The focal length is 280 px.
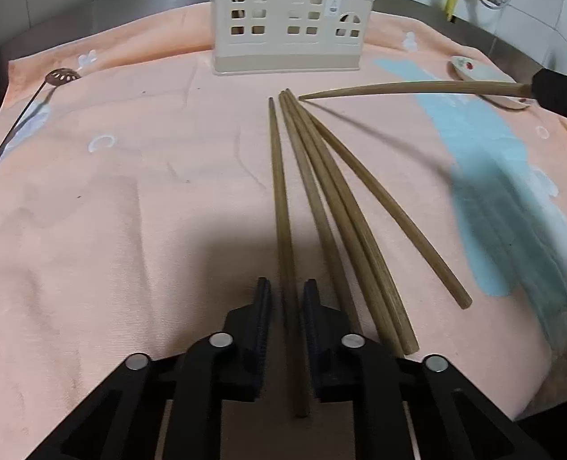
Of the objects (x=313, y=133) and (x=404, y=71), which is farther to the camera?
(x=404, y=71)

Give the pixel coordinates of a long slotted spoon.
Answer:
(62, 77)

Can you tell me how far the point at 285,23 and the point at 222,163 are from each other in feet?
0.62

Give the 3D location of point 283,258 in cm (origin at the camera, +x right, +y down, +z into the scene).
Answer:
(0.0, 1.4, 13.8)

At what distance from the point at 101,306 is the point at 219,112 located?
177 millimetres

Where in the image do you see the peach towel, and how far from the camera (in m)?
[128,219], 0.143 m

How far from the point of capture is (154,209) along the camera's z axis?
14.9 centimetres

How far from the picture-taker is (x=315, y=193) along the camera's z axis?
0.541ft

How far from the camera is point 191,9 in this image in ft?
0.90

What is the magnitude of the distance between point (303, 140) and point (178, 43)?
10.60 inches

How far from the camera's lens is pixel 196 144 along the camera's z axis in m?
0.19

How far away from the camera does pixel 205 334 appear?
0.367 feet

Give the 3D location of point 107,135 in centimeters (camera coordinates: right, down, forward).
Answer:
(-15.0, -7.8, 18.8)

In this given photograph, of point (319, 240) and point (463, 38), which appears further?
point (463, 38)

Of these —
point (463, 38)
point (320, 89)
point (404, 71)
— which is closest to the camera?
point (320, 89)

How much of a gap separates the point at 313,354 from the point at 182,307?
2.70 inches

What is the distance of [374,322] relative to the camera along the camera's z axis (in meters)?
0.12

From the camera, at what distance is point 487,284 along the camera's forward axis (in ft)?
0.44

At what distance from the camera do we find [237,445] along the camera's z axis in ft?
0.28
